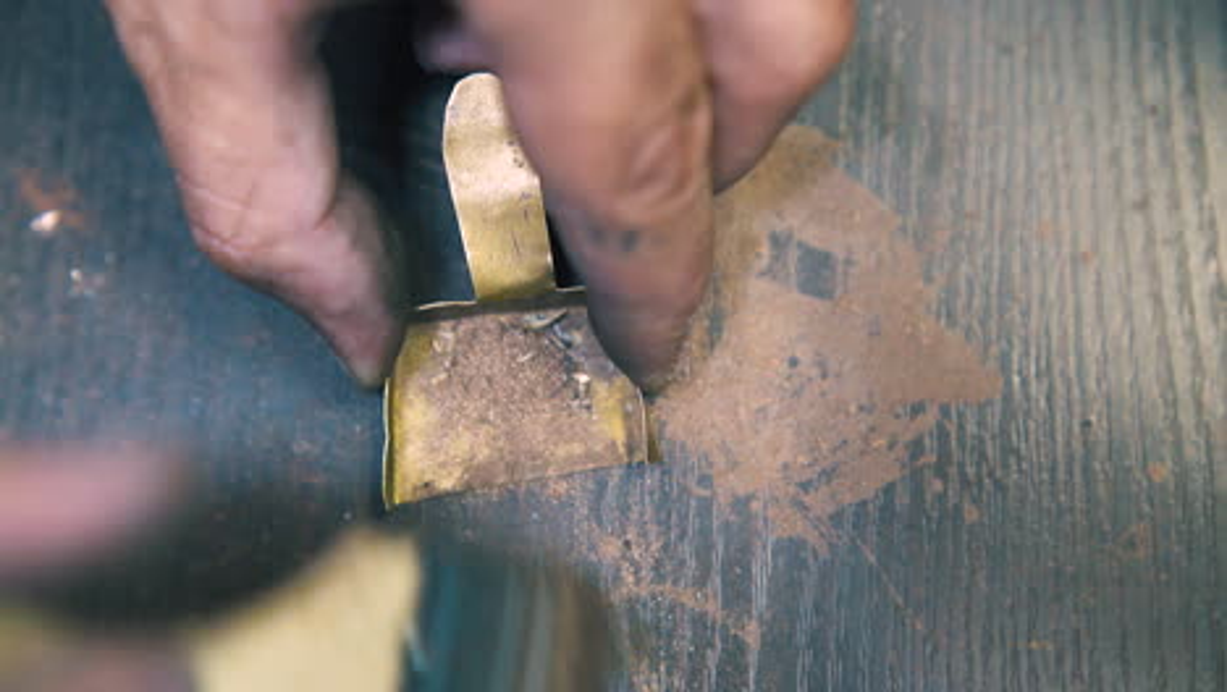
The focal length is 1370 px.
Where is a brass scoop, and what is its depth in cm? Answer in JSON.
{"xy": [504, 342], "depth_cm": 18.9}
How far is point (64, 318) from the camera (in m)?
0.194
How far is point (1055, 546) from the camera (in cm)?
18.8
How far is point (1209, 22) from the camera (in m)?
0.212
